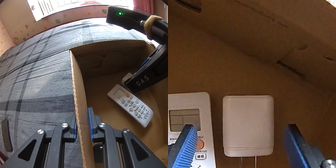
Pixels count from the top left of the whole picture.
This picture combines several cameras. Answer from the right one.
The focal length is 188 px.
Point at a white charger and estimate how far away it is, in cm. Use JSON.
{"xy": [248, 125], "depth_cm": 14.5}
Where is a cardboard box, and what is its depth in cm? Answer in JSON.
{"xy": [260, 14], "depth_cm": 9.8}
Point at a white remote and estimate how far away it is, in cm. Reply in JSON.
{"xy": [184, 106], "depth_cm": 15.5}
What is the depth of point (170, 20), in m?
0.17
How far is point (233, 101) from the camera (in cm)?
14.6
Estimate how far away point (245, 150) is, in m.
0.14
